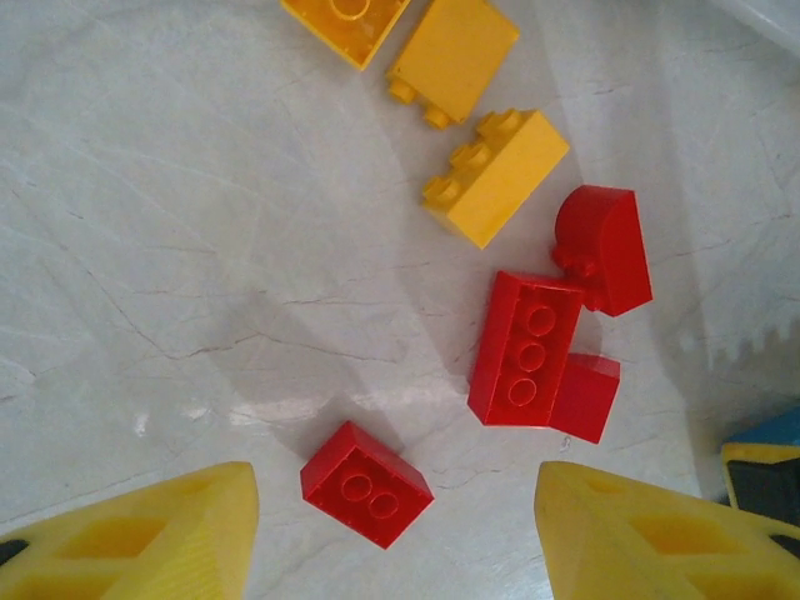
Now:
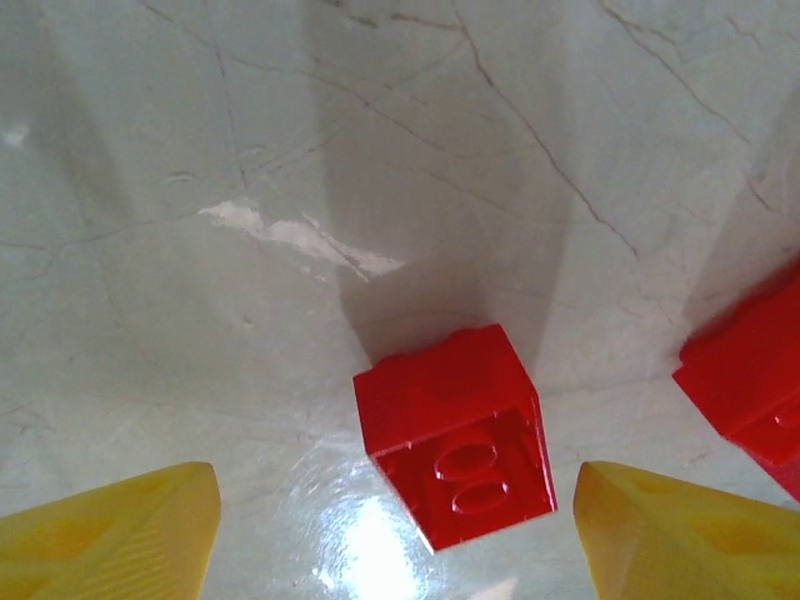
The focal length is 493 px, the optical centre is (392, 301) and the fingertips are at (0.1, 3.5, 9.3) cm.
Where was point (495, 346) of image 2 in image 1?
[347, 429]
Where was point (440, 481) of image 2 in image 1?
[353, 503]
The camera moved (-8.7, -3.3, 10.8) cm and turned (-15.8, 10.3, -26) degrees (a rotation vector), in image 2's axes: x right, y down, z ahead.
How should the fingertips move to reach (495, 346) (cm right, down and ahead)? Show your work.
In image 1: (347, 429)
Lens distortion: small
With the camera's turn undone = (347, 429) rotated by (15.8, -10.3, 26) degrees = (238, 244)
Shift in x = 238 - 495 = -257 px
Pixels from centre = 238 - 392 = -154 px
Depth = (focal length * move right - pixels from centre * move ahead) / shift = (493 * (-8.7) - (-154) * 10.8) / (-257) = (-4289.1 - (-1663.2)) / (-257) = -2625.9 / (-257) = 10.2 cm
Right of the camera = (x - centre x) * depth / focal length = (495 - 392) * 10.2 / 493 = 2.1 cm
Down from the camera = (y - centre y) * depth / focal length = (346 - 301) * 10.2 / 493 = 0.9 cm
Offset = (right, down, depth) - fingertips = (2.1, 0.9, 10.2) - (0.1, 3.5, 9.3) = (2.0, -2.6, 0.9) cm
If I closed now, would that point be between the fingertips? no
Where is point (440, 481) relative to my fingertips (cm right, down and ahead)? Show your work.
In image 1: (353, 503)
Lens distortion: small
With the camera's turn undone = (353, 503) rotated by (15.8, -10.3, 26) degrees = (215, 311)
Shift in x = 215 - 440 = -225 px
Pixels from centre = 215 - 392 = -177 px
Depth = (focal length * move right - pixels from centre * move ahead) / shift = (493 * (-8.7) - (-177) * 10.8) / (-225) = (-4289.1 - (-1911.6)) / (-225) = -2377.5 / (-225) = 10.6 cm
Right of the camera = (x - centre x) * depth / focal length = (440 - 392) * 10.6 / 493 = 1.0 cm
Down from the camera = (y - centre y) * depth / focal length = (481 - 301) * 10.6 / 493 = 3.9 cm
Offset = (right, down, depth) - fingertips = (1.0, 3.9, 10.6) - (0.1, 3.5, 9.3) = (0.9, 0.4, 1.3) cm
If I closed now, would that point be between the fingertips? maybe
